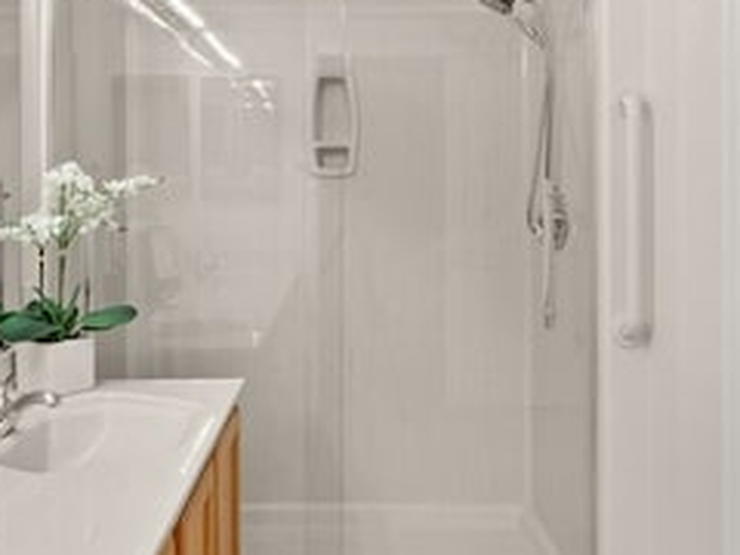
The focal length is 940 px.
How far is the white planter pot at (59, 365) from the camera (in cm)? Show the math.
Edge pixels: (14, 365), (96, 365)
True span ≈ 19.1 cm
Span in the image = 96 - 14 = 82 px
Distance = focal length · true span / span in the image = 940 · 19.1 / 82 = 219.0 cm
